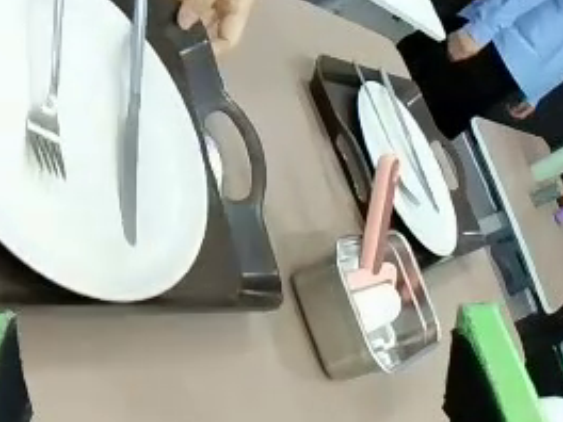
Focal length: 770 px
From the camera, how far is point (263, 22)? Maybe 87.5 cm.
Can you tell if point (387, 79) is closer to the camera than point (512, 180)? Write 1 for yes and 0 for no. 1
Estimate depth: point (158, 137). That's 57.7 cm.
